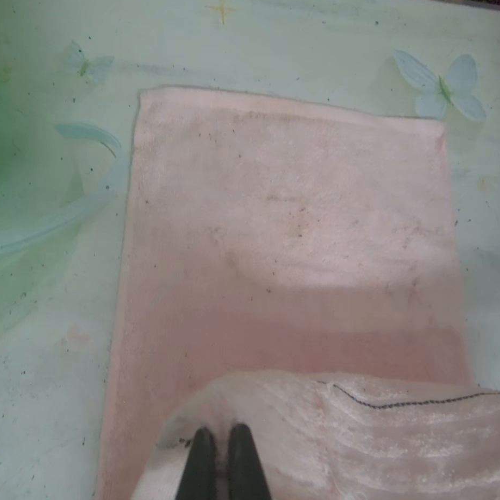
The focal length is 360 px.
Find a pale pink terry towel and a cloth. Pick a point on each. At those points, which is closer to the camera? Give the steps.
Pale pink terry towel: at (291, 261), depth ≈ 31.4 cm
Cloth: at (442, 480), depth ≈ 16.8 cm
Comparison: 16.8 < 31.4
Closer: cloth
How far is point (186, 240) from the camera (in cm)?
30.1
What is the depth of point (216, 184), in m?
0.318
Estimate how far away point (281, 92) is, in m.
0.354
